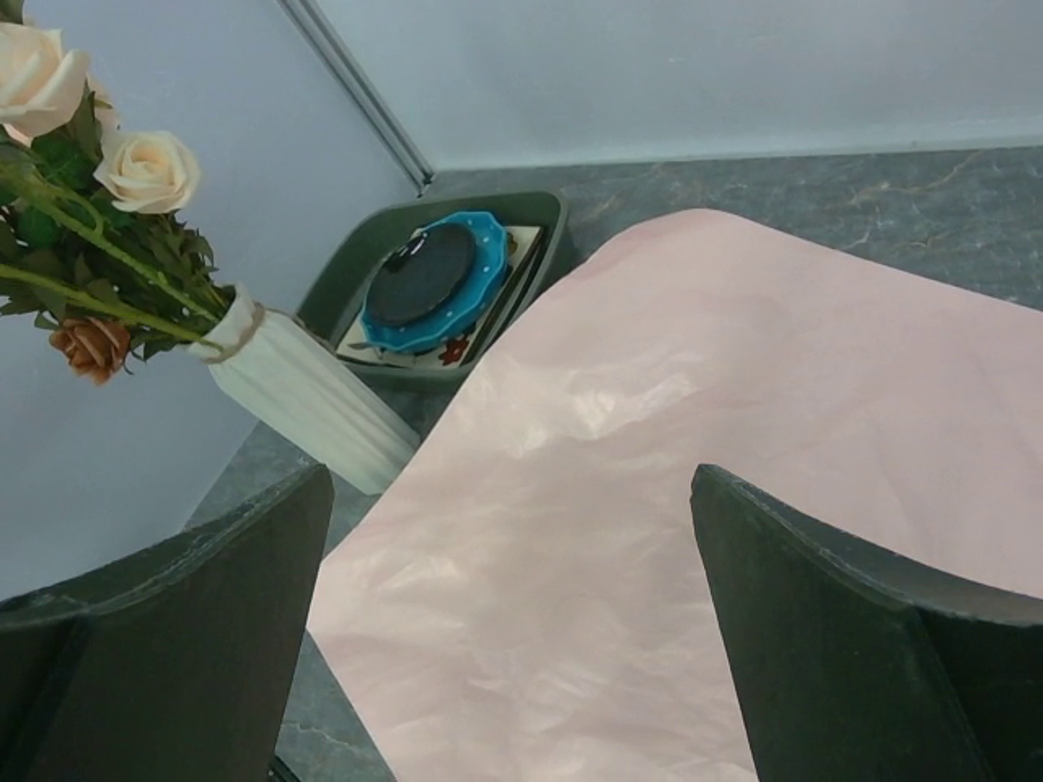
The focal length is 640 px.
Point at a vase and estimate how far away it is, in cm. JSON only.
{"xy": [269, 365], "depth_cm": 50.3}
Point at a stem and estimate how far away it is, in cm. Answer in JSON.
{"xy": [132, 316], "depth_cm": 42.8}
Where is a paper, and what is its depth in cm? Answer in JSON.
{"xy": [512, 623], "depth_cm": 48.9}
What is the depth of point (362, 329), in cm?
75.1
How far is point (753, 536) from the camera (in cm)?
11.1
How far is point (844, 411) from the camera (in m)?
0.461
